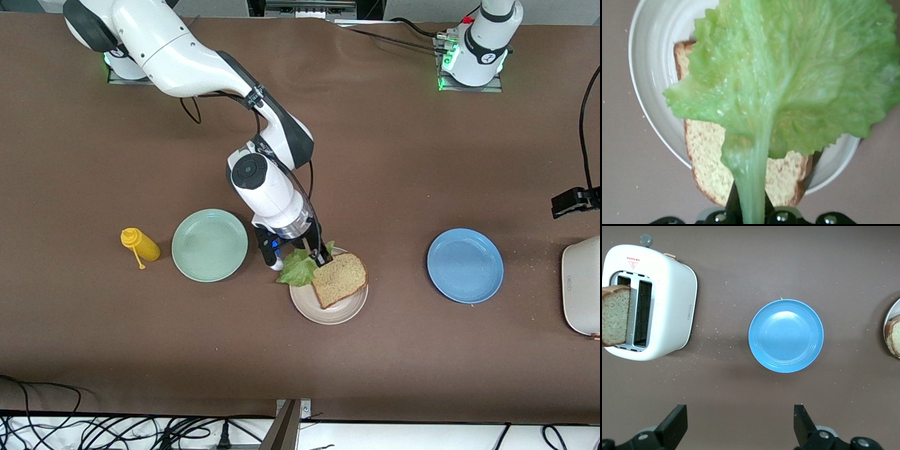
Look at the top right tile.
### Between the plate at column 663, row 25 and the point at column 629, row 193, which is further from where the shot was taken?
The point at column 629, row 193

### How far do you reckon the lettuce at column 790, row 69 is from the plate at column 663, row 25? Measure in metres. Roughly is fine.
Approximately 0.15 metres

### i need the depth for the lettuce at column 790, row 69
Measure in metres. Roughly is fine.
Approximately 0.12 metres

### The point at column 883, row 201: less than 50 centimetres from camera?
Yep

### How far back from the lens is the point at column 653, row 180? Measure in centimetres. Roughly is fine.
Approximately 37 centimetres

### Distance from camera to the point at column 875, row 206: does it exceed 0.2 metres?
Yep

